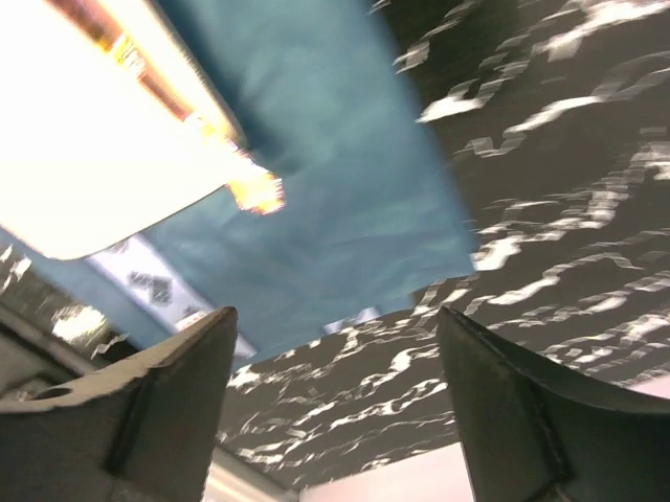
Q1. Which is at a greater distance from the camera, the point at (442, 274) or the point at (648, 31)?
A1. point at (442, 274)

Q2. Which is at a greater distance from the camera, the point at (307, 250) or the point at (35, 168)?
A2. point at (307, 250)

Q3. Checking: how far is the point at (649, 89) from my camera right now (metres)?
A3. 0.244

Q4. From where this photo was taken, how far away is the point at (353, 174) (metres)?
A4. 0.266

Q5. Tell me the distance from the viewpoint to the point at (24, 167). Answer in metres.
A5. 0.237

Q6. Measure the point at (353, 174) to the point at (442, 274), straight line. Answer in metres.
A6. 0.113

Q7. How far are the point at (648, 31) and the point at (24, 167) from each other (metres)?
A7. 0.362

